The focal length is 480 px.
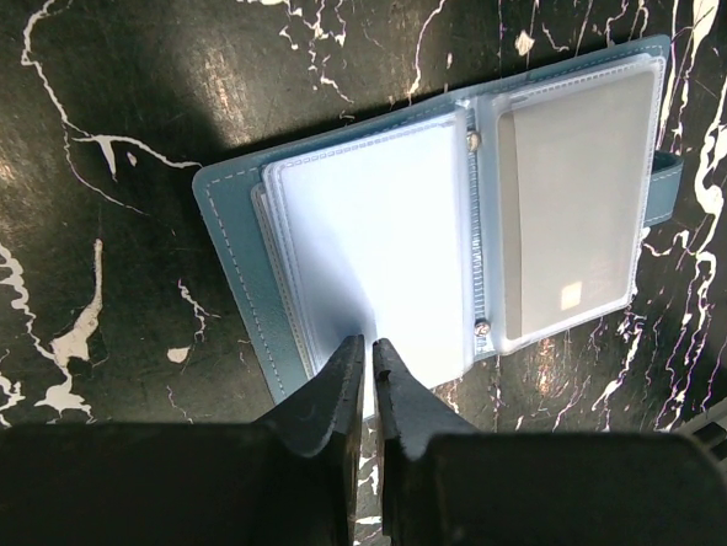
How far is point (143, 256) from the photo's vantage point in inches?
4.81

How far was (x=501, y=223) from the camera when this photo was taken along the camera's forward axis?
152 millimetres

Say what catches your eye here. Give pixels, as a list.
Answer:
- clear sleeve (365, 225)

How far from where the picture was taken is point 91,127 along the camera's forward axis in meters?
0.106

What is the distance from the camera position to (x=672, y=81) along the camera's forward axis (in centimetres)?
17.5

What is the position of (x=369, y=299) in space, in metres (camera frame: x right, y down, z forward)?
(0.002, 0.008, 0.144)

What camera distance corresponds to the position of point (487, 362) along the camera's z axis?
198mm

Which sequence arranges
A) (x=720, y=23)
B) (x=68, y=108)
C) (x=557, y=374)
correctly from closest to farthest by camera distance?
(x=68, y=108) → (x=720, y=23) → (x=557, y=374)

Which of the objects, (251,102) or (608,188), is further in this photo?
(608,188)

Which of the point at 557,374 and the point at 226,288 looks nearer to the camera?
the point at 226,288

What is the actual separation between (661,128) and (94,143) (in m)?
0.193

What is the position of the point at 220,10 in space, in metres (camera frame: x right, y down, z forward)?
(-0.032, -0.058, 0.107)

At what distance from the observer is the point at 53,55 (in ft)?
0.324

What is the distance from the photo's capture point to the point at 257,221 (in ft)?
0.409

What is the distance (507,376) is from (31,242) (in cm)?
17.8

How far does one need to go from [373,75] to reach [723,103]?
15.9cm

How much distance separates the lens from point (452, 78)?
0.451 feet

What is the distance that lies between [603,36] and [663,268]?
122 millimetres
